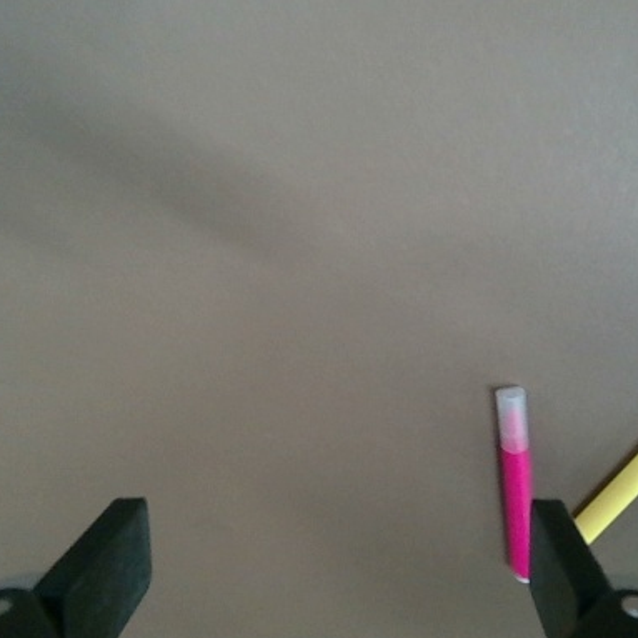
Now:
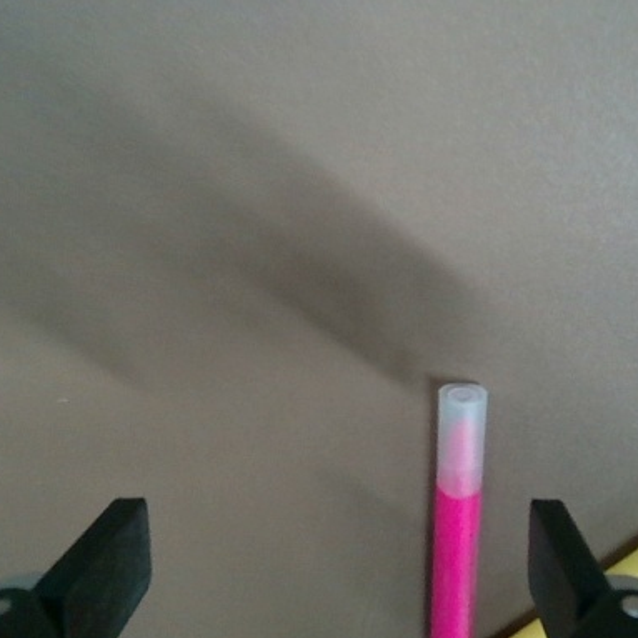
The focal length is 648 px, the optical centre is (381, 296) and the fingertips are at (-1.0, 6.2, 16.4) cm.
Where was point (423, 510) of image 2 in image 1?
[494, 461]
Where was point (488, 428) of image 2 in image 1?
[528, 410]
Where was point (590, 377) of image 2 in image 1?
[580, 372]
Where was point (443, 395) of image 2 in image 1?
[499, 395]
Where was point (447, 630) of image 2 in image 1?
[518, 534]
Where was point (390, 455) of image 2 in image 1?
[471, 434]
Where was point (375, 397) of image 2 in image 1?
[459, 402]
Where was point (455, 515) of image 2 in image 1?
[515, 464]
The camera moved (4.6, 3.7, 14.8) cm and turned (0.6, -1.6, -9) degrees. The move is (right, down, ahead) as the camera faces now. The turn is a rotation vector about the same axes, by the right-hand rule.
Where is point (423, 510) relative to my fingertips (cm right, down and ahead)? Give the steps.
Same point in image 1: (494, 461)
Lens distortion: small
Corrected for the turn = (494, 461) rotated by (-0.6, 1.6, 9) degrees = (485, 486)
Disparity in x = 485 − 423 = 62 px
Pixels from centre = 485 − 381 = 104 px
Depth = (focal length × move right − pixels from centre × move ahead) / disparity = (648 × 4.6 − 104 × 14.8) / 62 = (2980.8 − 1539.2) / 62 = 1441.6 / 62 = 23.3 cm
Right of the camera = (x − centre x) × depth / focal length = (423 − 381) × 23.3 / 648 = 1.5 cm
Down from the camera = (y − centre y) × depth / focal length = (510 − 296) × 23.3 / 648 = 7.7 cm
Offset = (right, down, depth) − fingertips = (1.5, 7.7, 23.3) − (-1.0, 6.2, 16.4) = (2.5, 1.5, 6.9) cm
Would closing now pinch that exact spot? no
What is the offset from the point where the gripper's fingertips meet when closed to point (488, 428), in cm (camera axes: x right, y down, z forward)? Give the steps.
Same point in image 1: (528, 410)
Lens distortion: small
Corrected for the turn = (528, 410) rotated by (-0.6, 1.6, 9) degrees = (527, 441)
Disparity in x = 527 − 488 = 39 px
Pixels from centre = 527 − 381 = 146 px
Depth = (focal length × move right − pixels from centre × move ahead) / disparity = (648 × 4.6 − 146 × 14.8) / 39 = (2980.8 − 2160.8) / 39 = 820 / 39 = 21.0 cm
Right of the camera = (x − centre x) × depth / focal length = (488 − 381) × 21.0 / 648 = 3.5 cm
Down from the camera = (y − centre y) × depth / focal length = (428 − 296) × 21.0 / 648 = 4.3 cm
Offset = (right, down, depth) − fingertips = (3.5, 4.3, 21.0) − (-1.0, 6.2, 16.4) = (4.5, -1.9, 4.6) cm
Would closing now pinch that exact spot? no
